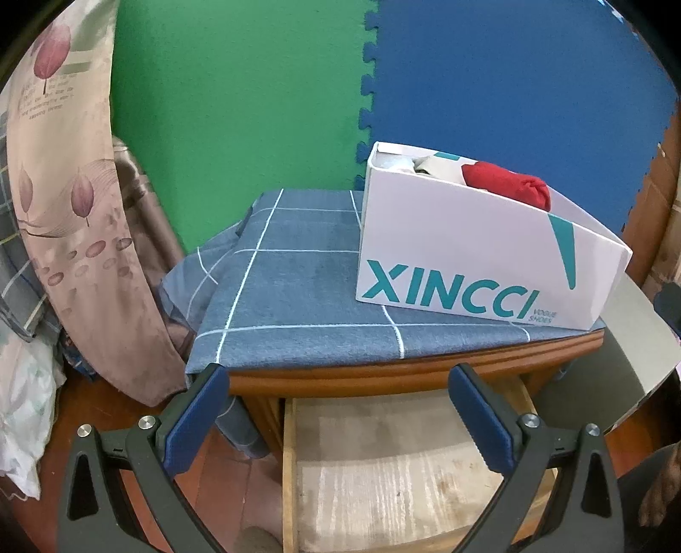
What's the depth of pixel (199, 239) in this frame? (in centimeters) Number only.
58.5
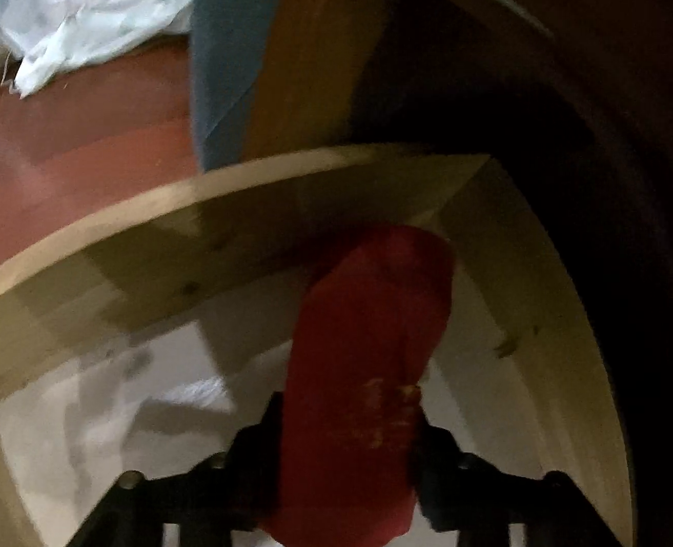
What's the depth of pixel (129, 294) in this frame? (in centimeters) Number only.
7.9
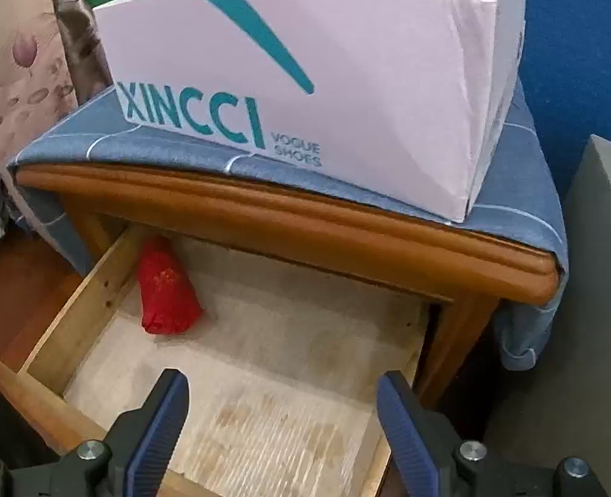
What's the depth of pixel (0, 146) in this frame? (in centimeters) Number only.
59.7
